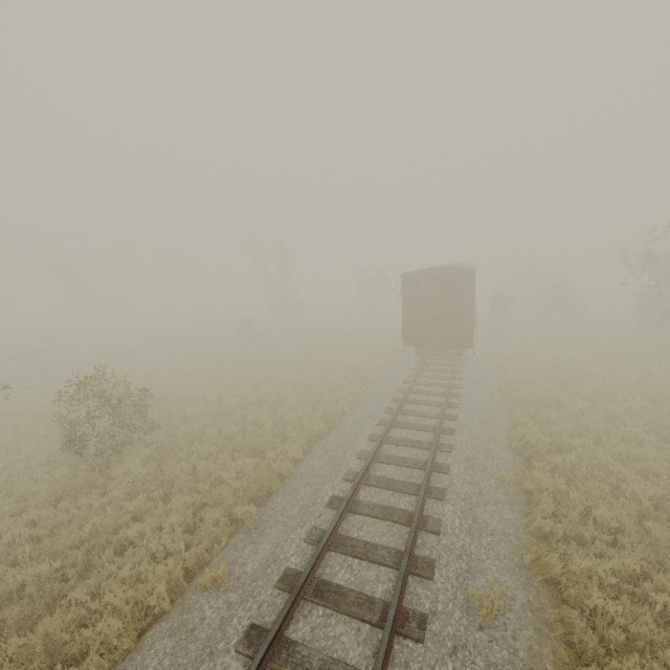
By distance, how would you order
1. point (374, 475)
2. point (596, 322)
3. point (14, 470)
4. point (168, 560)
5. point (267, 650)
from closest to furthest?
point (267, 650) < point (168, 560) < point (374, 475) < point (14, 470) < point (596, 322)

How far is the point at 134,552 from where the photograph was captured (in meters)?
7.38

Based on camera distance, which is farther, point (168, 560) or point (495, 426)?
point (495, 426)

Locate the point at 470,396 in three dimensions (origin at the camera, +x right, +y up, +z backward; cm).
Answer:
(544, -246, -1344)

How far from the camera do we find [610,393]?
42.4 ft

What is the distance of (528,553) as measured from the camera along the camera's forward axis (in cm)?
645

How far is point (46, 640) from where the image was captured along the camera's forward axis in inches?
213

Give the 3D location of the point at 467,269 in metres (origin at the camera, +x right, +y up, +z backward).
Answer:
(6.08, 3.00, -15.38)

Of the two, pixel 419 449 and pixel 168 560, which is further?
pixel 419 449

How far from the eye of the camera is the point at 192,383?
61.5 feet

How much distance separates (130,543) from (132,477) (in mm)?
2524

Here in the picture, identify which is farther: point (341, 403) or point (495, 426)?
point (341, 403)

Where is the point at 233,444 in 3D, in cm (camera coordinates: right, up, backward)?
(-342, -370, -1134)

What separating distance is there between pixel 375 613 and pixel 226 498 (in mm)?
4654

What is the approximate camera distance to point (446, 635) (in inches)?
192

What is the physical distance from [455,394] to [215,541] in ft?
32.3

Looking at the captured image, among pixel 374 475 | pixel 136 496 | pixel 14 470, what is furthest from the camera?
pixel 14 470

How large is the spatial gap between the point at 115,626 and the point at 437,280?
15366 mm

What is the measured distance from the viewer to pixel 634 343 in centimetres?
2003

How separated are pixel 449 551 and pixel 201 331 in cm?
3275

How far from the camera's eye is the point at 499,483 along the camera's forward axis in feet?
27.3
